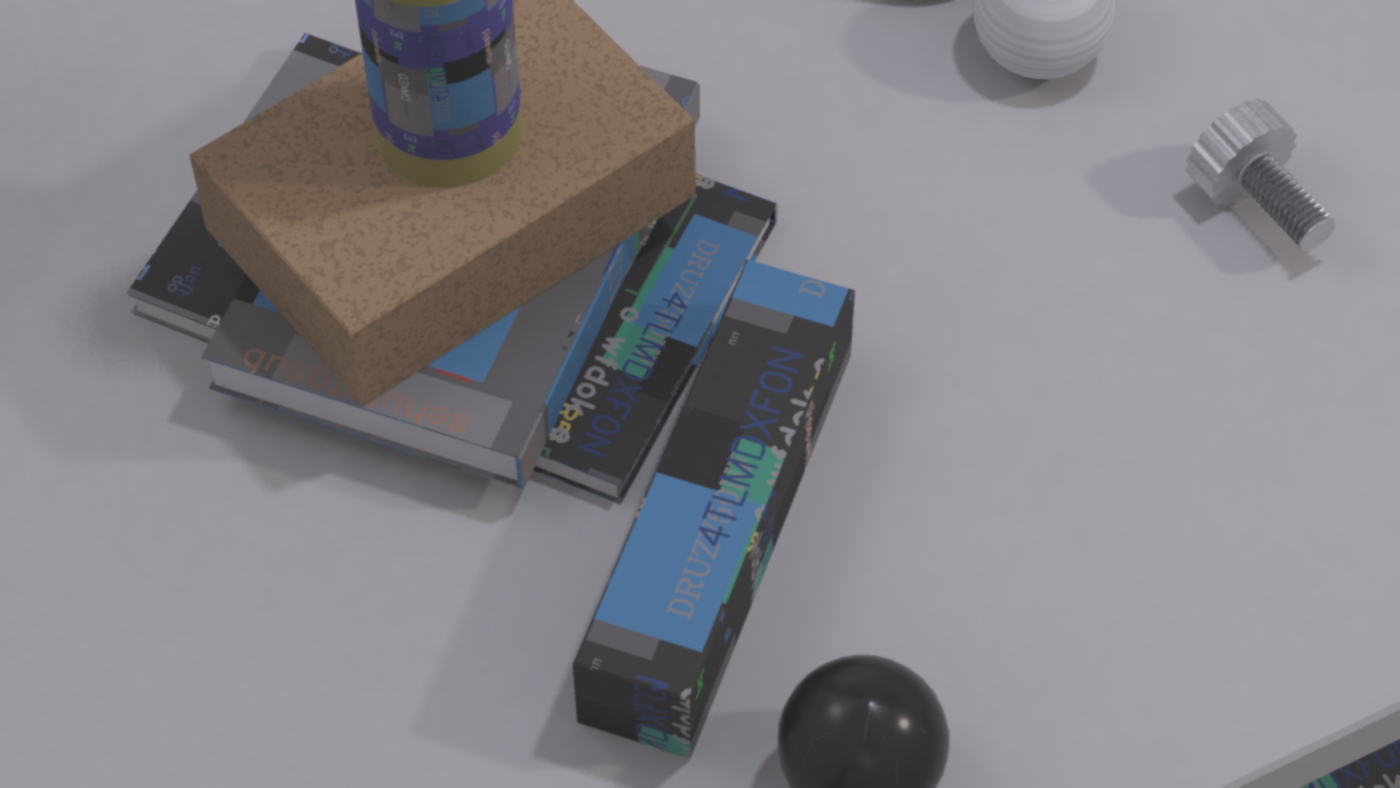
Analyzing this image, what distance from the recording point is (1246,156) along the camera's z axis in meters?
1.094

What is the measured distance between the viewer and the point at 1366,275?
1.100 meters

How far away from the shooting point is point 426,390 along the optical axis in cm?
103.5

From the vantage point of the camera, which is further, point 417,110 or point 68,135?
point 68,135

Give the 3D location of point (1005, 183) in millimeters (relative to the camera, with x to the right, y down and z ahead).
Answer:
(112, -77, 1124)

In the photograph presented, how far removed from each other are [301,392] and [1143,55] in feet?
1.138

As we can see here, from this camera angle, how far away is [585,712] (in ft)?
3.257

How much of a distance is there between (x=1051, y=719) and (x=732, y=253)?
0.207 m

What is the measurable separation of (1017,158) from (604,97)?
0.170m

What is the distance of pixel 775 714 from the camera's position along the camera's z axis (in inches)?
39.51

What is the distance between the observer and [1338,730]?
1.000 meters

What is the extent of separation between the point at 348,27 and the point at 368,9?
8.01 inches

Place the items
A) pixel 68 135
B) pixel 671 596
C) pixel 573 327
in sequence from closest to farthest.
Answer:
pixel 671 596, pixel 573 327, pixel 68 135

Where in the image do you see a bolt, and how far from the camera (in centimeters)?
(1257, 170), 109.4 centimeters

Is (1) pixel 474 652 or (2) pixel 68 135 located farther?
(2) pixel 68 135

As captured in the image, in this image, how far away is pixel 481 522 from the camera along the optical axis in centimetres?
104.4

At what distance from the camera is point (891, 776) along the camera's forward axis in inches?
37.12

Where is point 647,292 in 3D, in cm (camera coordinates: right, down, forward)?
(-1.8, -3.6, 108.2)
